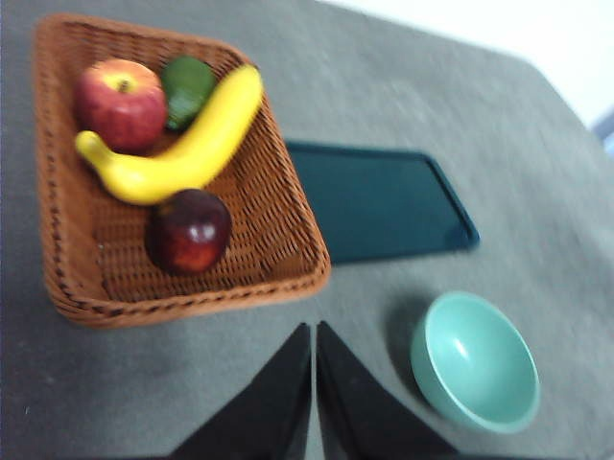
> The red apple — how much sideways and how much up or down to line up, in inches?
left: 5.8 inches / up: 1.8 inches
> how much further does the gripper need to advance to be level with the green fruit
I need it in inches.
12.1 inches
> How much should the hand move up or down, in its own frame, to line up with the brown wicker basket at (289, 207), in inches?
down: 1.7 inches
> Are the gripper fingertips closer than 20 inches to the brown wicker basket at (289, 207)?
yes
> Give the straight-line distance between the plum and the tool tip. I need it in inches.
8.1 inches
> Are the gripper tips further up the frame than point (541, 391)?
yes
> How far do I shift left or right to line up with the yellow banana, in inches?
left: 4.6 inches
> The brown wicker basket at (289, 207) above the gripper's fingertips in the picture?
yes
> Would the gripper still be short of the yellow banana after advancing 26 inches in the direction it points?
no
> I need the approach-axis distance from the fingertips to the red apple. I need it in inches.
9.4 inches
